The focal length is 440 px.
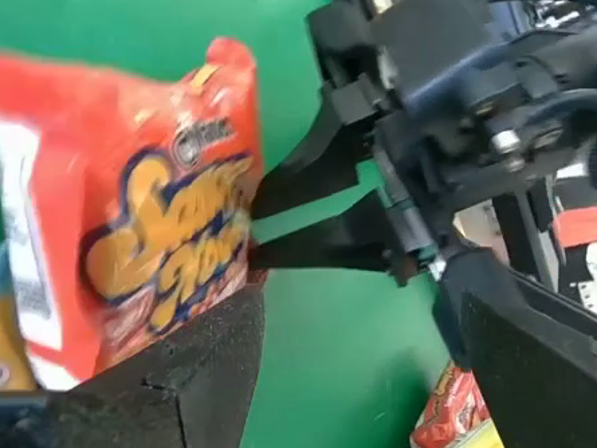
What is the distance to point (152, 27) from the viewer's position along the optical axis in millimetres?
215

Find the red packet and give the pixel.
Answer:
(125,235)

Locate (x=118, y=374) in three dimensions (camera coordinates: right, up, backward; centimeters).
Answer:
(-2.6, -2.2, -6.4)

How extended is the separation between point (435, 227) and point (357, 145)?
0.190ft

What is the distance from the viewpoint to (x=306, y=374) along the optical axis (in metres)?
0.243

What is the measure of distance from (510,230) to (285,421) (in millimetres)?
684

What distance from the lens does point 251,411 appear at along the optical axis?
20.4 centimetres

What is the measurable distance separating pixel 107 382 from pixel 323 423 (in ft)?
0.686

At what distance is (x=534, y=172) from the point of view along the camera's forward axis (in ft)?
0.560

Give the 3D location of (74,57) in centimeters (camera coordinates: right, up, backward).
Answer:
(-8.9, 6.6, -17.7)

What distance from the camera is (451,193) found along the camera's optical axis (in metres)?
0.178

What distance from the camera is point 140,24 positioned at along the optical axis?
0.685 feet

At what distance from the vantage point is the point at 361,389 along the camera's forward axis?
28.5cm

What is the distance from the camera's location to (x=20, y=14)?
164mm

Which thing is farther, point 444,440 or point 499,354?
point 444,440

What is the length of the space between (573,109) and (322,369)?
0.187m

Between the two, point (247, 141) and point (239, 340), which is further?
point (247, 141)

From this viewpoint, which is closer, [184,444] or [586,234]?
[184,444]
